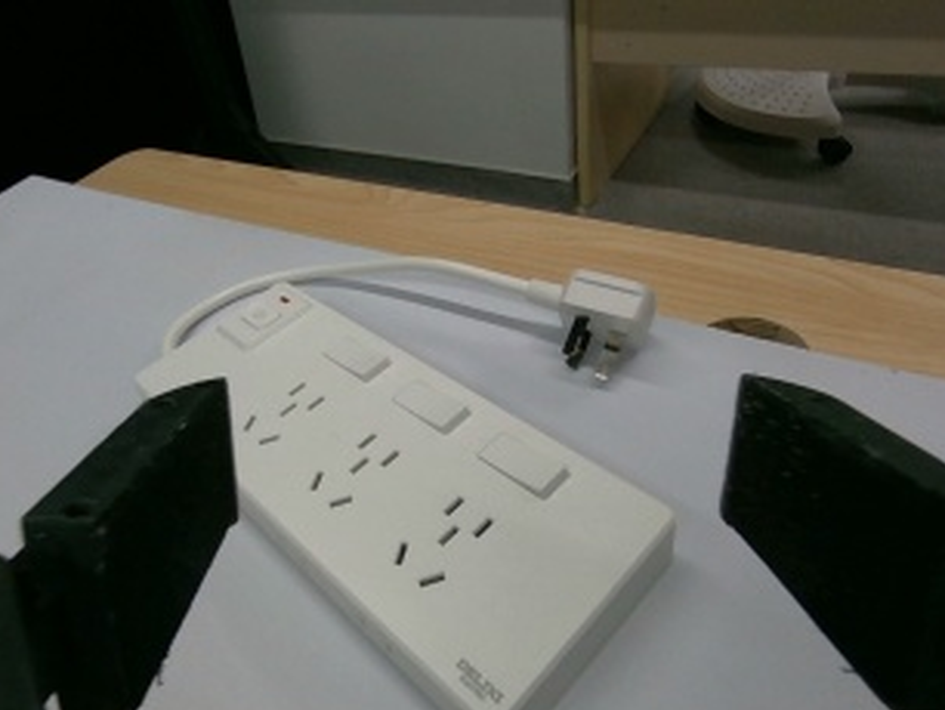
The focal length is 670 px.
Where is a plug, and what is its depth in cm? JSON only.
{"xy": [606, 300], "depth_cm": 26.7}
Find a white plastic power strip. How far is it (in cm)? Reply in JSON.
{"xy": [433, 510], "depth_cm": 21.7}
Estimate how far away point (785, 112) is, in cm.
153.3
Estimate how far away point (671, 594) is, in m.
0.210
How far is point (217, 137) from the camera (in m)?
1.477
